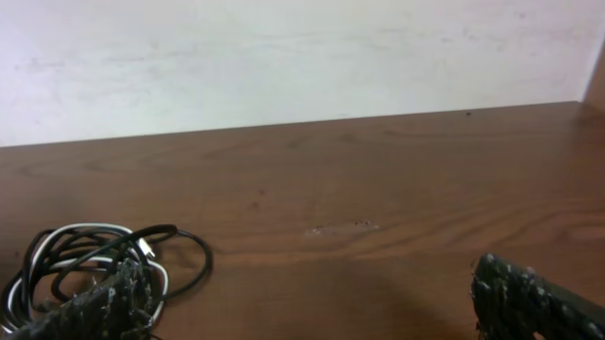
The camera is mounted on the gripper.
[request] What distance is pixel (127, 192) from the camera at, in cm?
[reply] around 44.4 cm
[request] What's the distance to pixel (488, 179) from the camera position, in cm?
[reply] around 41.9 cm
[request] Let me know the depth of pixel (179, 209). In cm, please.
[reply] around 40.5 cm
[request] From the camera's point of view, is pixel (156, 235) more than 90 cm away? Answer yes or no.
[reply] no
